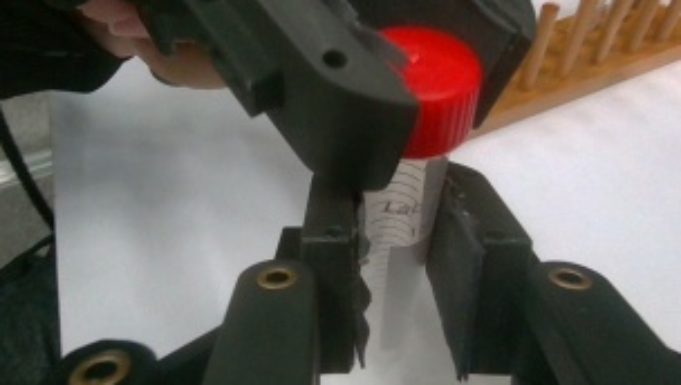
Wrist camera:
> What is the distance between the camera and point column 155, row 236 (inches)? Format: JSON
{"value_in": 10.5}
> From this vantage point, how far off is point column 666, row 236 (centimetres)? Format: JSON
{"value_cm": 24.9}
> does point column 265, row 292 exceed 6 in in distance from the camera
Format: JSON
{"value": false}
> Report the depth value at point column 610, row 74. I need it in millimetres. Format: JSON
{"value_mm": 320}
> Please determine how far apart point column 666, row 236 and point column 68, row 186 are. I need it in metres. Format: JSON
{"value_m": 0.337}
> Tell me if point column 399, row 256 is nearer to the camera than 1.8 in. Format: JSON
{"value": false}
